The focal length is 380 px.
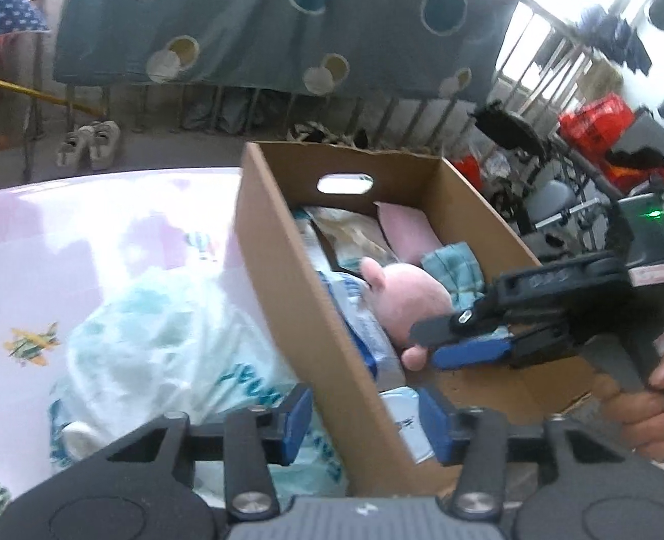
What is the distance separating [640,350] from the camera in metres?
0.172

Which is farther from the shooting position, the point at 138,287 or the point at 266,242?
the point at 266,242

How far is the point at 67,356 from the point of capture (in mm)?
237

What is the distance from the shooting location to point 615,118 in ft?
3.637

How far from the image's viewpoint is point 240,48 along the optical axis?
1.122 m

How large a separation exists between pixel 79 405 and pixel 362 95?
57.35 inches

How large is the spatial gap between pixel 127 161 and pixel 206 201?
2.923ft

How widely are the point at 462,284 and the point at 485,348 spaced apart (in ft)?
0.568

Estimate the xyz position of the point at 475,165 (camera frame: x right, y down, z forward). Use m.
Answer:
(0.585, -0.446, 1.453)

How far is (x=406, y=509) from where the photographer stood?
55mm

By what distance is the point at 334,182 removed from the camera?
481 millimetres

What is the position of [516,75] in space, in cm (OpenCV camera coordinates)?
(87.0, -98.2, 152.4)

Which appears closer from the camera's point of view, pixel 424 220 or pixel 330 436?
pixel 330 436

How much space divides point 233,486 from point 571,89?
2.262 meters

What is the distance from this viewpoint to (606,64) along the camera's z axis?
4.717 ft

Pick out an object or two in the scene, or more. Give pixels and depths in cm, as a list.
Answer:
- pink printed sheet [57,242]: 36.7 cm

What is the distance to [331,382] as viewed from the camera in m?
0.249

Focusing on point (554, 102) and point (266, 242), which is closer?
point (266, 242)
